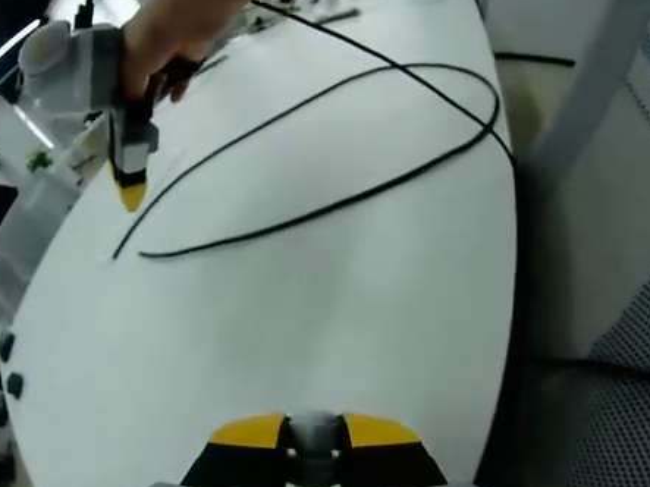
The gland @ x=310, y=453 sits 9cm from the camera.
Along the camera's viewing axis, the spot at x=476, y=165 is 28cm out.
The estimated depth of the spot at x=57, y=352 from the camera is 37cm.
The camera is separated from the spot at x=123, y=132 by 19cm.
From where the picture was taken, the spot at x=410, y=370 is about 19cm away.
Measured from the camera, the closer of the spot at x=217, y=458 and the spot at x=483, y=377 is the spot at x=217, y=458.
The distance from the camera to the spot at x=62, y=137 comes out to 372cm.
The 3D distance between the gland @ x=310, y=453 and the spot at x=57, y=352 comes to 56cm.
